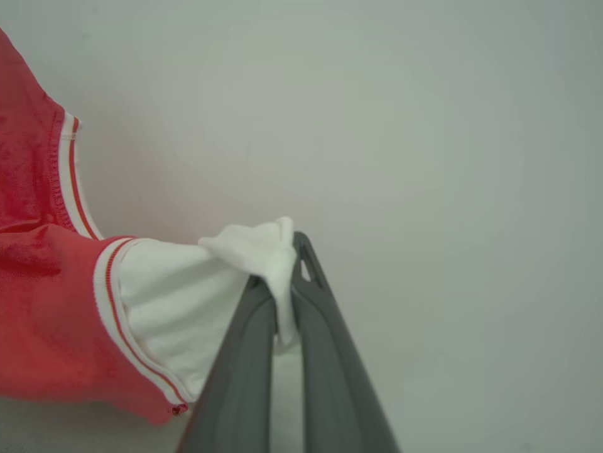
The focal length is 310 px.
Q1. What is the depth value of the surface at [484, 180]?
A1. Roughly 29 centimetres

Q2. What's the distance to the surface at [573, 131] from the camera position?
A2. Roughly 26 centimetres

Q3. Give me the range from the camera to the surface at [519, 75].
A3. Roughly 25 centimetres

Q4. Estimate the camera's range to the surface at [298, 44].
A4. Roughly 27 centimetres

